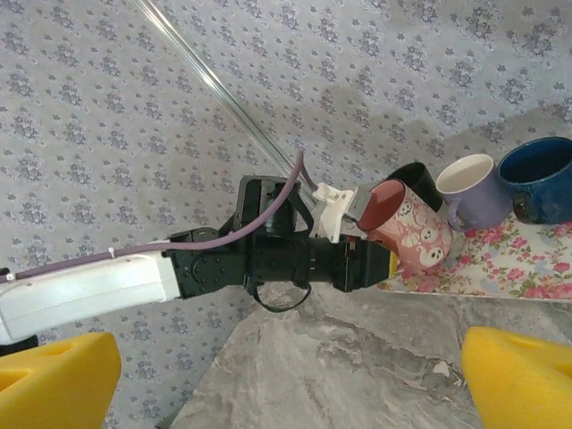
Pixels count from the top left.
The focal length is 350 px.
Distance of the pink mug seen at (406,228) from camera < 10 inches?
No.
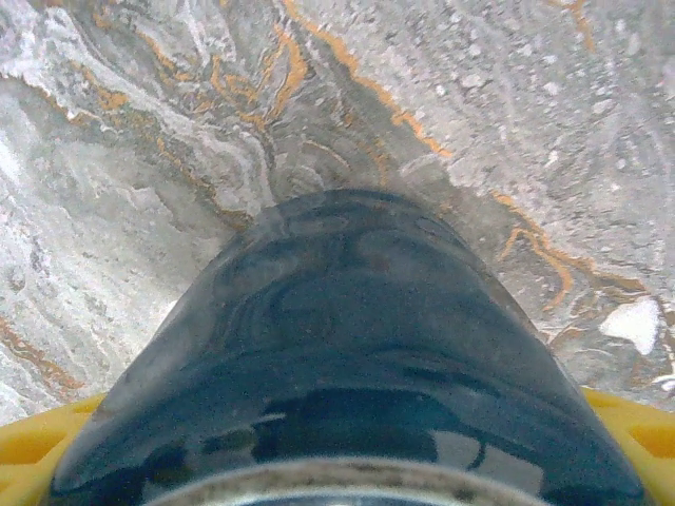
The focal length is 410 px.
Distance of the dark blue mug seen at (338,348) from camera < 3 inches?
Yes.
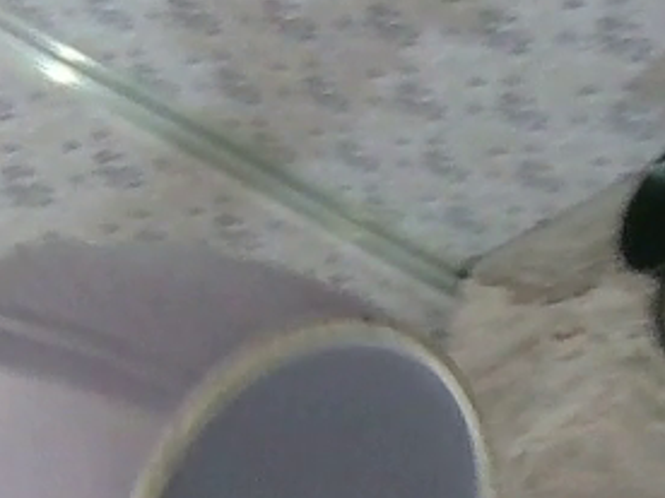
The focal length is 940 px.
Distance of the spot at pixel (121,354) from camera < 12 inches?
Yes.
